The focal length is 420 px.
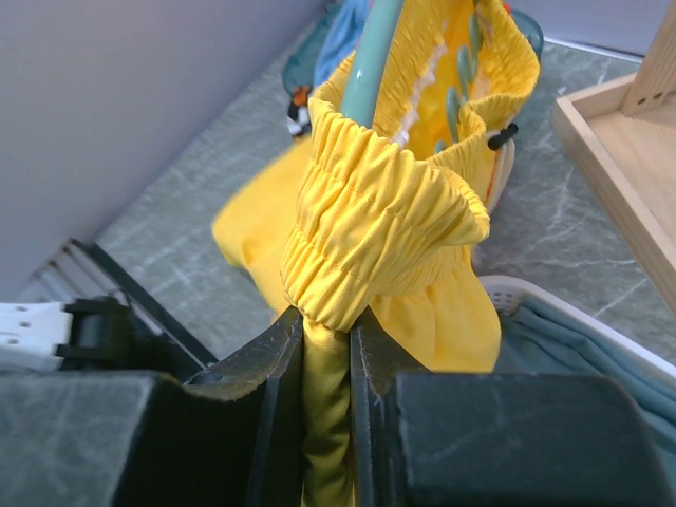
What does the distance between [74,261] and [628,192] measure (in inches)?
32.15

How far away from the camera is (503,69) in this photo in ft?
0.89

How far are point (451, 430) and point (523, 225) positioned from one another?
1.824 ft

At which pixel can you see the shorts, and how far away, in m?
(392, 211), 0.106 m

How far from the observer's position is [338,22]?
0.70 meters

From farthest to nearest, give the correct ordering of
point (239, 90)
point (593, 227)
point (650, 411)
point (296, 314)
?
point (239, 90) → point (593, 227) → point (650, 411) → point (296, 314)

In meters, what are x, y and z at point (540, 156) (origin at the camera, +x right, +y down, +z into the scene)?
(0.273, -0.133, 0.580)

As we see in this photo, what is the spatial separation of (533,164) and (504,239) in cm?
12.7

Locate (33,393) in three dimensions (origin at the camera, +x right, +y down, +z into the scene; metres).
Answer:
(-0.025, 0.011, 0.033)

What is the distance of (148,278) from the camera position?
642 millimetres

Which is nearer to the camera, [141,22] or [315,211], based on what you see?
[315,211]

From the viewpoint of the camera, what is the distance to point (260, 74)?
0.84 meters

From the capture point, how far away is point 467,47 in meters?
0.25

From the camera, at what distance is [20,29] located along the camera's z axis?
52.6 cm

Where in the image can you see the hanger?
[370,62]

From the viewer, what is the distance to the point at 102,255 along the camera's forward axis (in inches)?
26.98

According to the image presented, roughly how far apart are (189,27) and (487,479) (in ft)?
2.68

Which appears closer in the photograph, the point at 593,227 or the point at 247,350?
the point at 247,350

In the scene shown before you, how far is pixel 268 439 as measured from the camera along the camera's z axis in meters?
0.06
